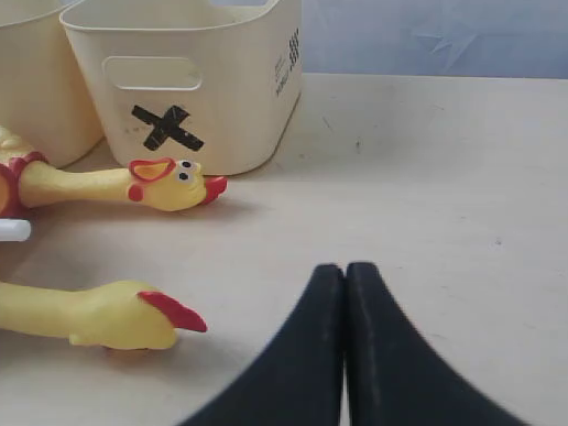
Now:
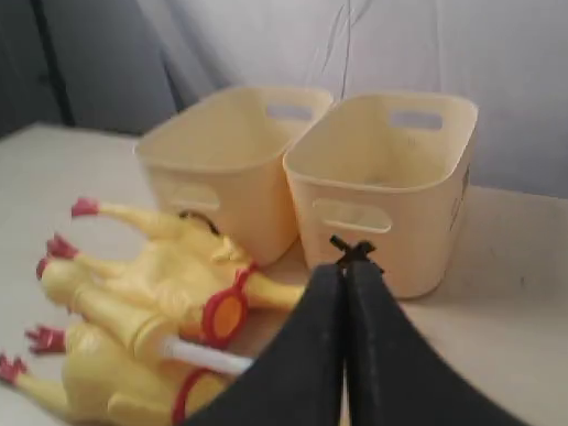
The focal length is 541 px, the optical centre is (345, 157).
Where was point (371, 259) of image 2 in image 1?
[186, 129]
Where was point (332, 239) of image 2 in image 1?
[135, 110]
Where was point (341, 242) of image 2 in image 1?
[147, 113]
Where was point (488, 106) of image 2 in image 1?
out of view
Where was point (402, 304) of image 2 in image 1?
[229, 180]
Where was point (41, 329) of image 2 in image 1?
out of view
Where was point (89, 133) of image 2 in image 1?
out of view
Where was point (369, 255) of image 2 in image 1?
[182, 125]
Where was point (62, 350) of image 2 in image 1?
out of view
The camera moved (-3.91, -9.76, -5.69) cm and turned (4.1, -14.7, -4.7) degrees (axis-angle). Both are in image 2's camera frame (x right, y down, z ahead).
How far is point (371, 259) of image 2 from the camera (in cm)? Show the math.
In image 1: (186, 129)
Lens distortion: small
With the camera's turn undone = (186, 129) rotated by (-4.1, 14.7, 4.7) degrees = (330, 161)
Parallax in y = 161 - 259 = -98 px
Pixels from centre = 161 - 157 = 4 px
Depth = (focal length * move down - pixels from centre * move ahead) / parallax = (541 * (-9.76) - 4 * (-5.69)) / (-98) = (-5280.16 - (-22.76)) / (-98) = -5257.4 / (-98) = 53.6 cm
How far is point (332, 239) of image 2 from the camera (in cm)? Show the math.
In image 1: (135, 110)
Lens distortion: small
With the camera's turn undone = (135, 110) rotated by (-4.1, 14.7, 4.7) degrees = (286, 140)
Parallax in y = 140 - 239 = -99 px
Pixels from centre = 140 - 157 = -17 px
Depth = (focal length * move down - pixels from centre * move ahead) / parallax = (541 * (-9.76) - (-17) * (-5.69)) / (-99) = (-5280.16 - 96.73) / (-99) = -5376.89 / (-99) = 54.3 cm
